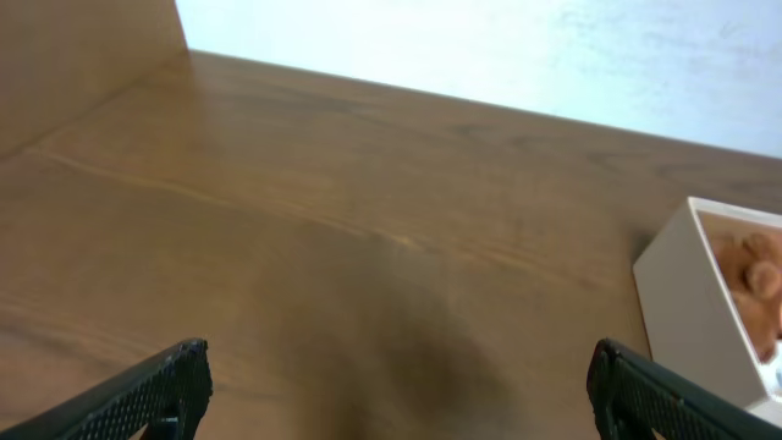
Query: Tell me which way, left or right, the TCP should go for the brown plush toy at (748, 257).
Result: Right.
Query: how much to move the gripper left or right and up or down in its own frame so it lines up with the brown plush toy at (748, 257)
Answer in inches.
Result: 11.4 in to the right, 3.7 in down.
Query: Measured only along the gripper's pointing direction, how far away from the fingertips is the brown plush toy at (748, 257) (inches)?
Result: 8.0 in.
